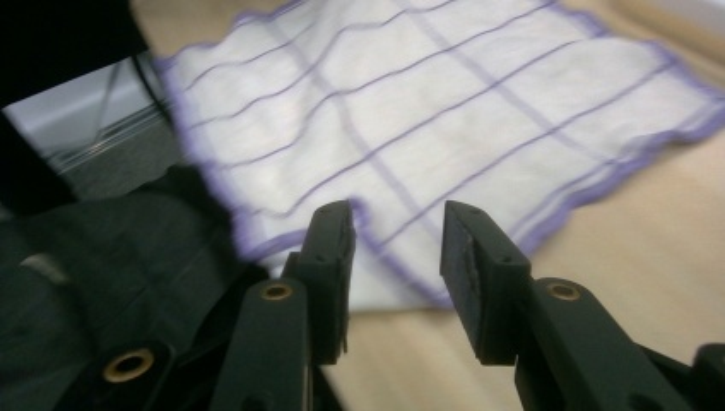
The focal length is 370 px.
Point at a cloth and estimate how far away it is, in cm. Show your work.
Pixel: (395, 105)
Opposite edges: (188, 154), (654, 154)
Apparent size = 654 - 188 = 466 px
Real size ≈ 25.4 cm
Depth = focal length * real size / apparent size = 370 * 25.4 / 466 = 20.2 cm
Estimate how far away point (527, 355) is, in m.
0.069
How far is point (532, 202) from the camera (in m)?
0.179
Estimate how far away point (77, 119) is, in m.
1.300
